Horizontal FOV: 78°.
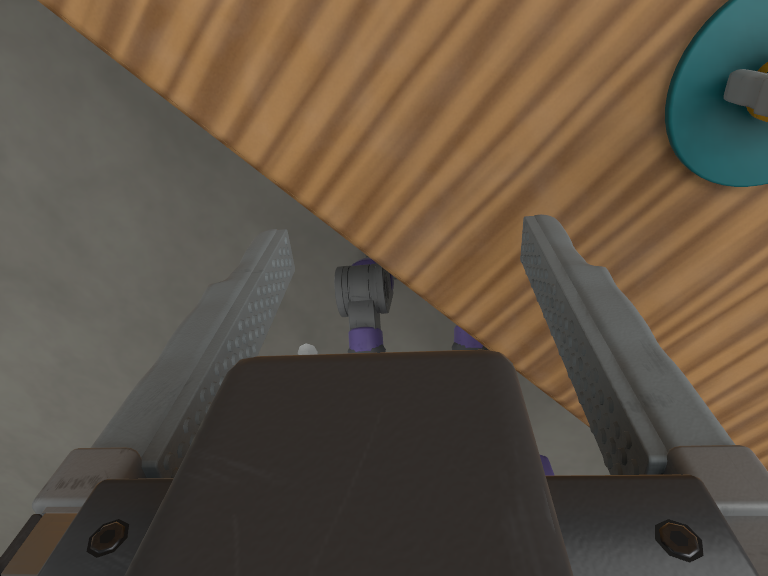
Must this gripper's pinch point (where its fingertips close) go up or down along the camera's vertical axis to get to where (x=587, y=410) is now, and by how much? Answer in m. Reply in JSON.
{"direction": "down", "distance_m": 0.042}

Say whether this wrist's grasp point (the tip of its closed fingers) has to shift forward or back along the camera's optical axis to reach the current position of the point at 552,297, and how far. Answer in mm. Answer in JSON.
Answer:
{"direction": "back", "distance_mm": 40}

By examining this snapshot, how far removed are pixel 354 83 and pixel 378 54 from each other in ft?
0.078

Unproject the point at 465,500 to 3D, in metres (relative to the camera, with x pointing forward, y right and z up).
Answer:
(0.035, 0.006, -0.016)

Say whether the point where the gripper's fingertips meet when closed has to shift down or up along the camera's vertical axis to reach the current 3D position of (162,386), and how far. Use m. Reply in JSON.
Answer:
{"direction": "down", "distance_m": 0.036}

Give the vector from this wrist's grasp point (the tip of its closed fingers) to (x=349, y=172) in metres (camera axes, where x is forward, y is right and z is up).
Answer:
(0.179, -0.032, 0.069)

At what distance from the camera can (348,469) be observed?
38 mm

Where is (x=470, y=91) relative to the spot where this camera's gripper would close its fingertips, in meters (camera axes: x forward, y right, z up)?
(0.147, 0.050, 0.115)

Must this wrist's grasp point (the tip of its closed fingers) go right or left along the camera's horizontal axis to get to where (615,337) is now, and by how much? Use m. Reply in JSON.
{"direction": "right", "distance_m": 0.041}

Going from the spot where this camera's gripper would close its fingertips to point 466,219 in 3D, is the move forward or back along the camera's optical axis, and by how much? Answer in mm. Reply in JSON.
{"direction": "forward", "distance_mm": 194}

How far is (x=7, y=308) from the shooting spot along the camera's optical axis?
1.463 metres

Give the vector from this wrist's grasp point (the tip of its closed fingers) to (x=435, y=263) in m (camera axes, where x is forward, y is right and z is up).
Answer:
(0.214, 0.034, 0.004)

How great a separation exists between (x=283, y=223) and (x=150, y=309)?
0.527 meters

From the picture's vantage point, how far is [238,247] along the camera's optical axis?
131.2 cm

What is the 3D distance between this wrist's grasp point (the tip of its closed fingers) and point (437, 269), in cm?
22.0

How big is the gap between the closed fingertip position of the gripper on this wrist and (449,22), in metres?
0.199

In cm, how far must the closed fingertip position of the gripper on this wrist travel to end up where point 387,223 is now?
20.2

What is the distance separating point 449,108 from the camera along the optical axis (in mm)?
321

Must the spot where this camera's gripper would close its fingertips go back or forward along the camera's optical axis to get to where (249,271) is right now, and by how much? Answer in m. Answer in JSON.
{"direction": "back", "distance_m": 0.028}

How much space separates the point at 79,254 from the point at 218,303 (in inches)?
58.26
